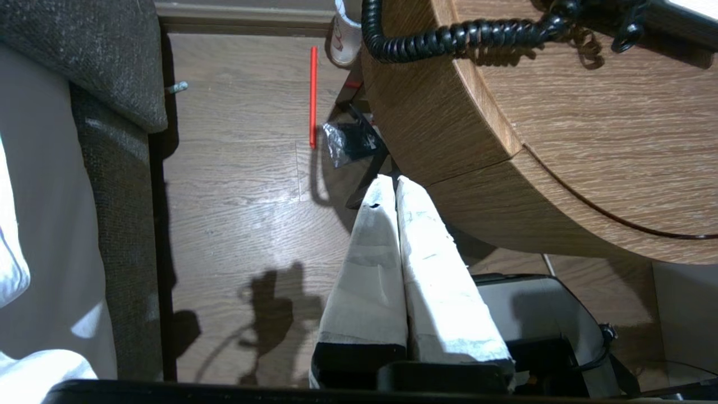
Question: Looking at this photo, what's the depth of the spot at (307,246)? Report lengths in centimeters. Answer in JSON.
Answer: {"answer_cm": 80.0}

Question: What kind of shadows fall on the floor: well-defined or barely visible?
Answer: Well-defined

Question: Give me the range from the camera to the spot at (55,337). Report lengths in centimeters. Answer in JSON.
Answer: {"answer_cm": 30.4}

Question: What depth does the camera see the red stick located at (313,95) at? Report lengths in centimeters. Answer in JSON.
Answer: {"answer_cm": 83.2}

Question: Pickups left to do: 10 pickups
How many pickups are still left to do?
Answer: 10 pickups

Question: Quick one: depth of the spot at (91,167)? Report lengths in centimeters. Answer in JSON.
Answer: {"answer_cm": 42.1}

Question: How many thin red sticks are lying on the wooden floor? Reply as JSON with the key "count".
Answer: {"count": 1}

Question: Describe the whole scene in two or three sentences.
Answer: The camera looks down at a wood-patterned floor between dark grey upholstered furniture on the left and a rounded wooden table on the right. A red stick and a small clear plastic packet are near the table, and a black coiled cord hangs over the table's edge. Two pale gripper fingers reach in from the bottom, and a dark shadow falls on the floor beside them.

